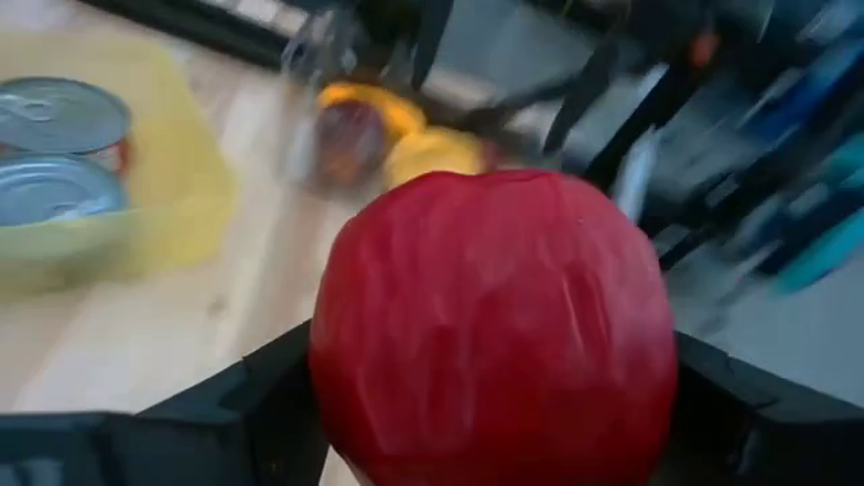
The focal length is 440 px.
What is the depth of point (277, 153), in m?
0.430
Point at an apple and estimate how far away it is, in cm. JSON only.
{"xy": [493, 328], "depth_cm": 6.4}
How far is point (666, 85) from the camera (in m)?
0.542
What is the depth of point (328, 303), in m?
0.074
